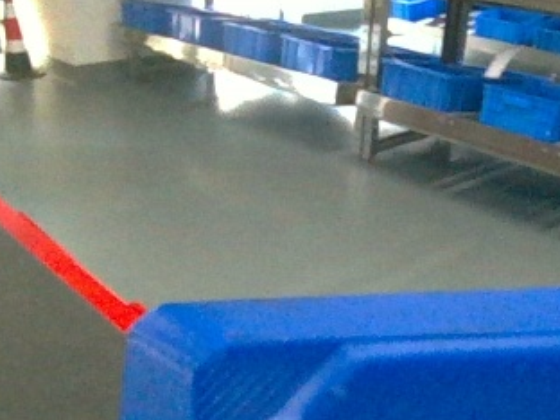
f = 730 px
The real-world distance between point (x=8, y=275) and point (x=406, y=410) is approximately 75 centimetres.
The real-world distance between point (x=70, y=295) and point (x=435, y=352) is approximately 69 centimetres.
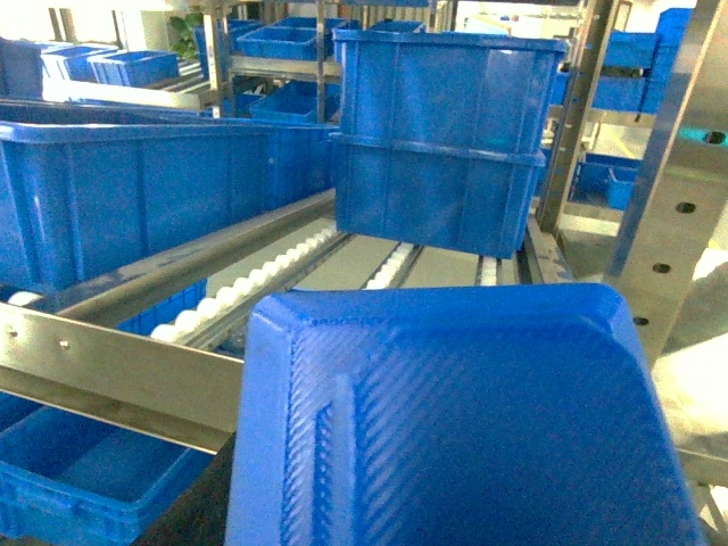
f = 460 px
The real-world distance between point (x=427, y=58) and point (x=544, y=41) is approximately 17 centimetres.
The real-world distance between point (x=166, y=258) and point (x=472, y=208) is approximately 47 centimetres.
